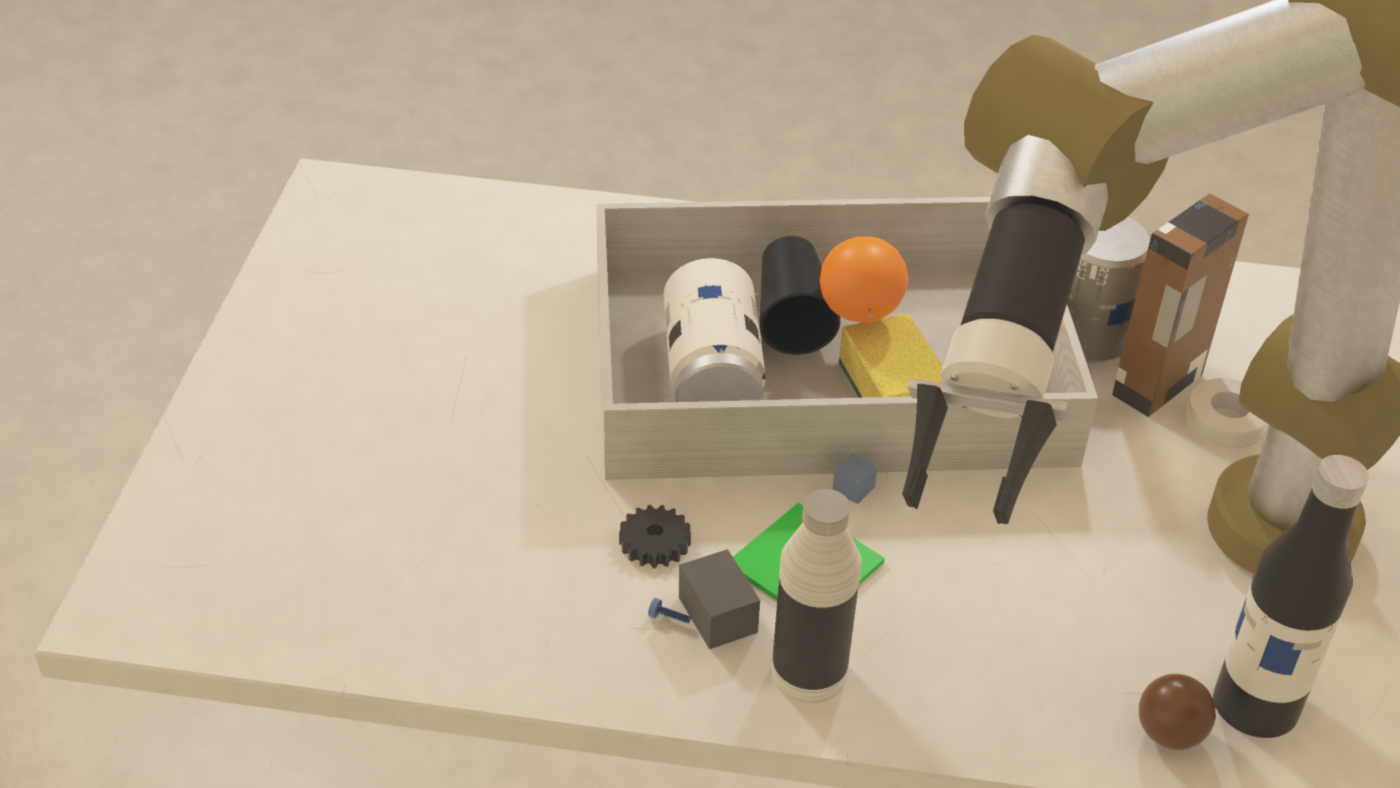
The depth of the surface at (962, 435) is 141 centimetres.
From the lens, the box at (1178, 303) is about 141 centimetres away.
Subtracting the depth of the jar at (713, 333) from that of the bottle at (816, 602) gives -24 centimetres.
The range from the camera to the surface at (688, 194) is 296 centimetres.
